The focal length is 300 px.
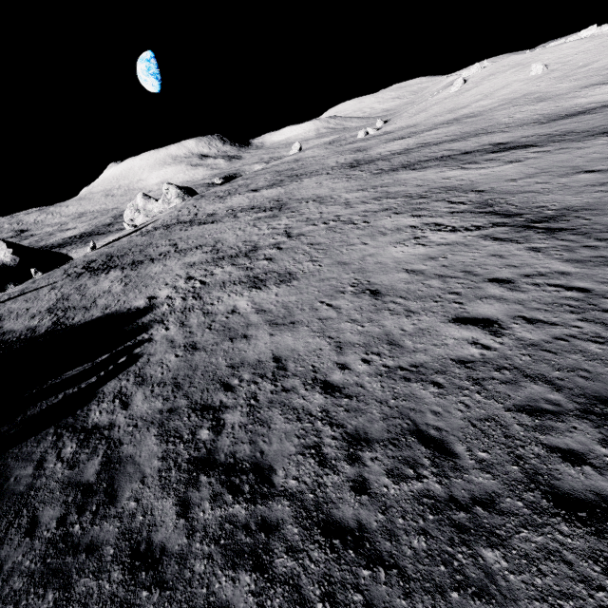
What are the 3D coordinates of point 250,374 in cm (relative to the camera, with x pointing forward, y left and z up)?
(1110, 196, -258)

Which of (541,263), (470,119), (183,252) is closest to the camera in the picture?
(541,263)

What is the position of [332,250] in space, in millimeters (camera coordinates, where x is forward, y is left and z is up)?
(20141, -1920, 3556)

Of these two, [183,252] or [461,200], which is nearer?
[461,200]

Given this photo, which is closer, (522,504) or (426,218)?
(522,504)

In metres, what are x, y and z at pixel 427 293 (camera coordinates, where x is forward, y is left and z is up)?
(12.76, -5.16, 0.46)

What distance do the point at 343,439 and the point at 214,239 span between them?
92.5 ft

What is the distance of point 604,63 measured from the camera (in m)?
58.4

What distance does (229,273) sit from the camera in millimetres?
21578

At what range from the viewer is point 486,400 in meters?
7.49

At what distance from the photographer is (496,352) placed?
29.2ft

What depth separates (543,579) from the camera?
441 centimetres

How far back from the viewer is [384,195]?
29391 millimetres

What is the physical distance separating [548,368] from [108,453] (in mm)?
12768

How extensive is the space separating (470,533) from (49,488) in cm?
1073

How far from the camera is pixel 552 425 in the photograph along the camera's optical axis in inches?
255

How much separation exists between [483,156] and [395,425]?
118 ft

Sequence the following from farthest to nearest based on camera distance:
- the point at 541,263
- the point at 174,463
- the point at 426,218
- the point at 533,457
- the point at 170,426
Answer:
the point at 426,218
the point at 541,263
the point at 170,426
the point at 174,463
the point at 533,457

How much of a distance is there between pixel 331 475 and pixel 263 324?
8210 mm

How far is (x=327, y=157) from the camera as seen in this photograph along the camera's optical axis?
7850cm

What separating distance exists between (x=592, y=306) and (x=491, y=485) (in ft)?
24.5

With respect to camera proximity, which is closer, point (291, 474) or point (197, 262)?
point (291, 474)

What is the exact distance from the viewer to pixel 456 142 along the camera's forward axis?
1820 inches
